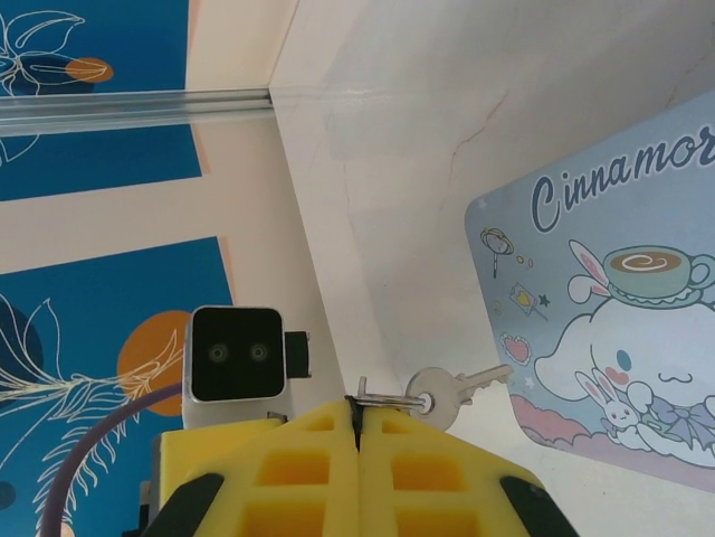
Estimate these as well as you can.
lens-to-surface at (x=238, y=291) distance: 29 inches.
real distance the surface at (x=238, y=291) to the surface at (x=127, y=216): 8 inches.
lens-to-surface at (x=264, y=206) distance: 31 inches.
